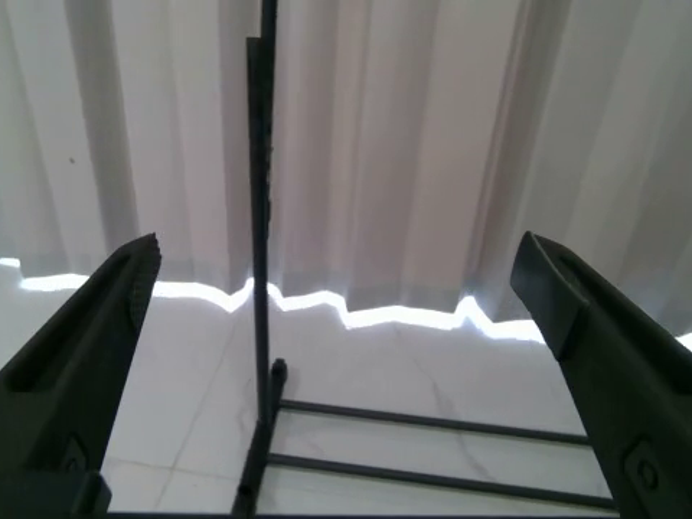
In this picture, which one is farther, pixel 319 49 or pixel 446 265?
pixel 446 265

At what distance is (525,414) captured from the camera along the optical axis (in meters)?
1.09

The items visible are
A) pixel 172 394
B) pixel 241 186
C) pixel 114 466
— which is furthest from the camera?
pixel 241 186

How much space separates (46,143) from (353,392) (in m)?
1.03

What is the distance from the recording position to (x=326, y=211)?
4.272ft

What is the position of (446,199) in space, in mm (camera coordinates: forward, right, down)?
(1239, 253, -153)

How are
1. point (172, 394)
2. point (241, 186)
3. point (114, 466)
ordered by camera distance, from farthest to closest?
point (241, 186) > point (172, 394) > point (114, 466)

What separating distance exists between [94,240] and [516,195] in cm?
116.6

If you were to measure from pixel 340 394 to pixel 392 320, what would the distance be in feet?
1.04

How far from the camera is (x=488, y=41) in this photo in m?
1.04

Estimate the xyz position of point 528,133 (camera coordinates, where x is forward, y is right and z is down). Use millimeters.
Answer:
(1147, 424, -296)

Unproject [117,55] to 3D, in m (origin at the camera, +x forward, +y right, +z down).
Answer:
(1.088, -0.554, -0.496)

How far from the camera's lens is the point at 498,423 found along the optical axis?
3.469 ft

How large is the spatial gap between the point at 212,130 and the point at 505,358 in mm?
944

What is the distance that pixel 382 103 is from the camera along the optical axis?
1132mm

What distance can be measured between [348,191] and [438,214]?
24.5cm

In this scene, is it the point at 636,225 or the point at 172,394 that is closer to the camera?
the point at 172,394

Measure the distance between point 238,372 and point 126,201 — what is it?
1.974ft

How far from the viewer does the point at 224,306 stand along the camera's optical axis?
4.308 feet

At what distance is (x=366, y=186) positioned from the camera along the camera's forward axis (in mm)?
1235

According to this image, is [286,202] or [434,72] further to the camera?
[286,202]

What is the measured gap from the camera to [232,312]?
130.2 centimetres

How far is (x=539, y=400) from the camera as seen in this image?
3.712 ft
